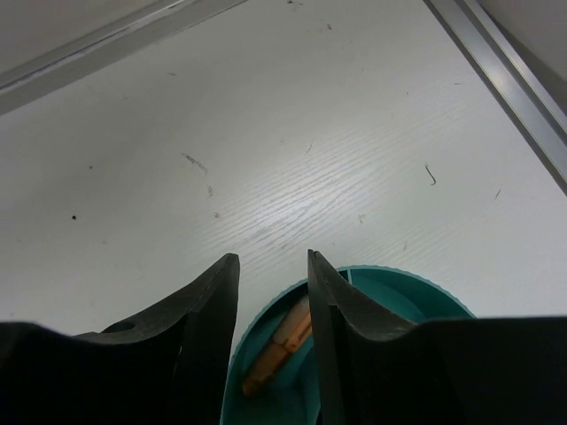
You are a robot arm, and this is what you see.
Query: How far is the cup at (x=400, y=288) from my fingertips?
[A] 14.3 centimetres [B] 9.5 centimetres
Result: B
